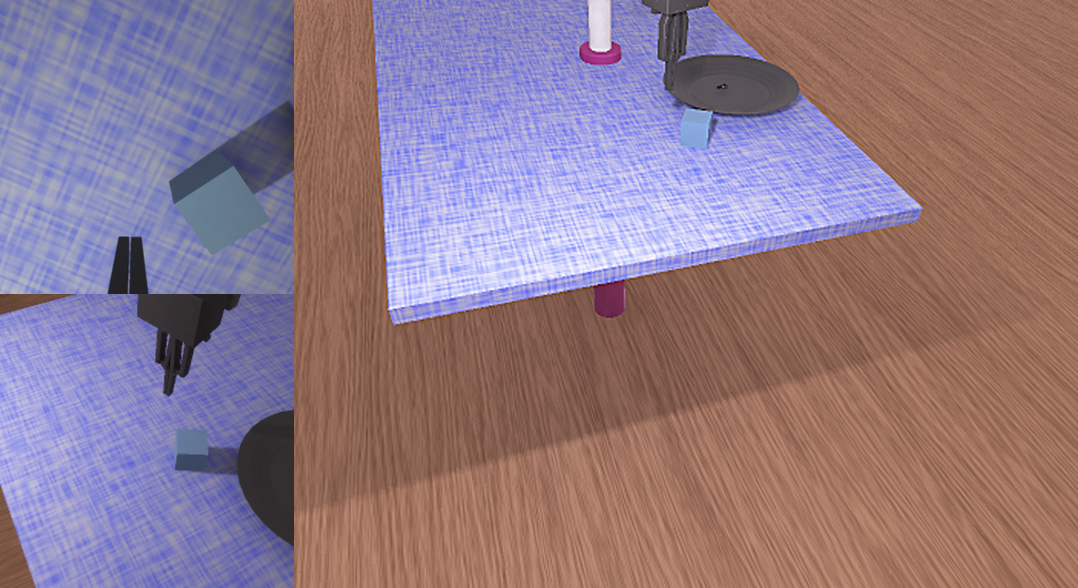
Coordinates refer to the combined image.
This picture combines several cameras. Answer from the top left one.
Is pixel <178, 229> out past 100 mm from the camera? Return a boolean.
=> true
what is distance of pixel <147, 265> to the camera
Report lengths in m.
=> approx. 0.257 m
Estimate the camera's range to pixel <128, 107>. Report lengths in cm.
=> approx. 22.6 cm
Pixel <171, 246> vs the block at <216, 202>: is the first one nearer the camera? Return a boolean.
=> false
